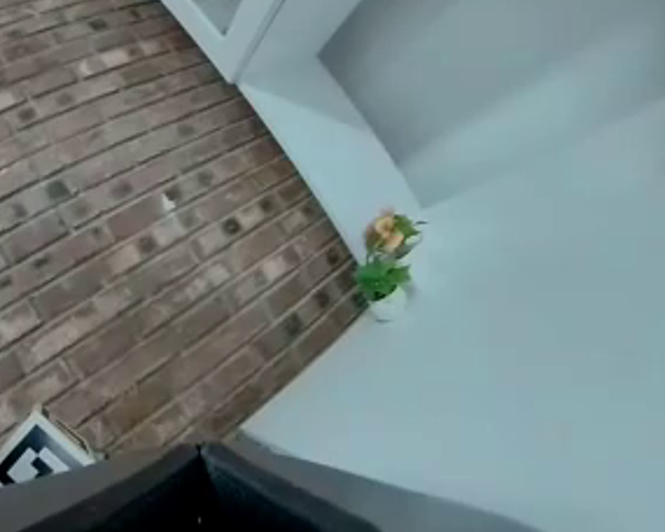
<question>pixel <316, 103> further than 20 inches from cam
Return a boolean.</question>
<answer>true</answer>
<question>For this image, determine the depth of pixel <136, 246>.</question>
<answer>From the viewpoint of this photo, pixel <136, 246> is 22 inches away.</answer>
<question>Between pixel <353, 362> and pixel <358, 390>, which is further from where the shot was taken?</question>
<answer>Comparing how far pixel <358, 390> and pixel <353, 362> are from the camera, the farther is pixel <353, 362>.</answer>
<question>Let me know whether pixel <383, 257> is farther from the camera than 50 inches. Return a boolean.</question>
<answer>false</answer>
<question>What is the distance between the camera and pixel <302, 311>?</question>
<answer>The distance from the camera to pixel <302, 311> comes out to 30 inches.</answer>
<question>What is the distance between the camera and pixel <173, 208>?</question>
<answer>The camera depth at pixel <173, 208> is 25 inches.</answer>
